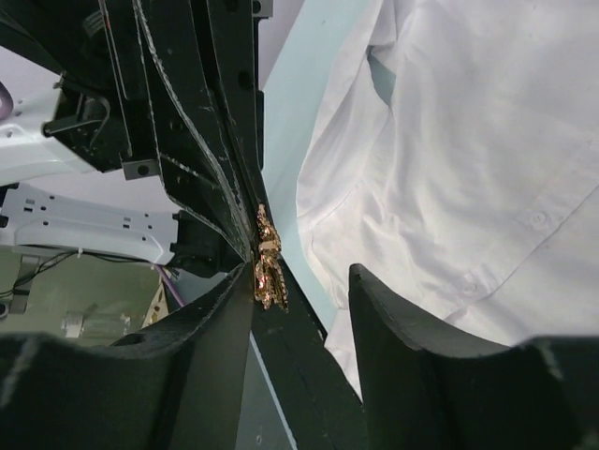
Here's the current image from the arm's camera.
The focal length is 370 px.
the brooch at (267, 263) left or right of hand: Left
